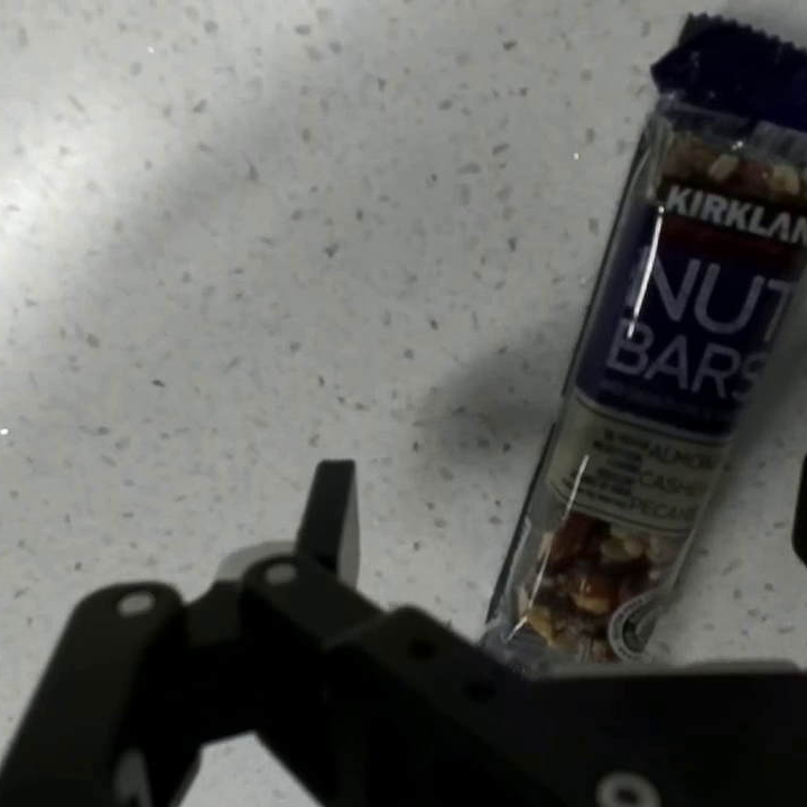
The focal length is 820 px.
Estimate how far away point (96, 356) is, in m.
0.184
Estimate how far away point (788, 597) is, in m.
0.195
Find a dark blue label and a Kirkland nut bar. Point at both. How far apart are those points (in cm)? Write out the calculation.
Dark blue label: pixel (692, 309), depth ≈ 15.2 cm
Kirkland nut bar: pixel (767, 113), depth ≈ 14.3 cm
Gap in the image plane ≈ 3.5 cm
Depth gap = 15.2 - 14.3 = 0.9 cm
Distance = sqrt(gap in the image plane^2 + depth gap^2) = sqrt(3.5^2 + 0.9^2) = 3.6 cm
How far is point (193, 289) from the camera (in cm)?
17.7
